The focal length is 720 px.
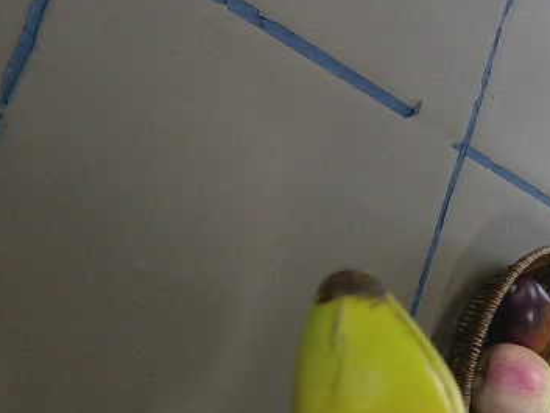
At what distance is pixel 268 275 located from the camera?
0.496 m

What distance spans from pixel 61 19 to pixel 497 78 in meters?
0.423

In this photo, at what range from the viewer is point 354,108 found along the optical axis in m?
0.521

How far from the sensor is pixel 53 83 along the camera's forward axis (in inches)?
14.35

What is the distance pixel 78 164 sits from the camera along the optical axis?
1.256 ft

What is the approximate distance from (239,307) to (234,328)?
0.045ft

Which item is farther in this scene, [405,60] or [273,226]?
[405,60]

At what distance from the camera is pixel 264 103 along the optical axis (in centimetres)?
46.0

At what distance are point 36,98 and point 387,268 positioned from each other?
1.062 feet

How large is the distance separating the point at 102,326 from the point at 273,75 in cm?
18.2

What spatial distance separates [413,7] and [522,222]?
0.982 ft

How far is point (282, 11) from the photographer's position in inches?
17.91

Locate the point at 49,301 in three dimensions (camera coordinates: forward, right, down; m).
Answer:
(0.390, -0.115, 0.048)

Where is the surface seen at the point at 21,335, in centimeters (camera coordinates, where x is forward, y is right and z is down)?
(38.3, -12.7, 6.5)

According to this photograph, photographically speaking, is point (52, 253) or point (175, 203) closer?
point (52, 253)

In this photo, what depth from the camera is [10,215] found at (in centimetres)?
36.5

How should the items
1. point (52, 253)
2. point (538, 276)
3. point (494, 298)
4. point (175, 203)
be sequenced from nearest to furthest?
point (52, 253)
point (175, 203)
point (494, 298)
point (538, 276)

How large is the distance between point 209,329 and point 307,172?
124mm

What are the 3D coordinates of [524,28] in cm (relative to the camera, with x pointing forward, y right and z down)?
(66.4, 23.7, -16.9)

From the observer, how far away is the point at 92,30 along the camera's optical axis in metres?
0.371

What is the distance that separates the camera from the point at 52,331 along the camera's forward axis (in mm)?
395

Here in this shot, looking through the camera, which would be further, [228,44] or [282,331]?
[282,331]

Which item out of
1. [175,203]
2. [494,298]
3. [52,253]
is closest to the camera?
[52,253]
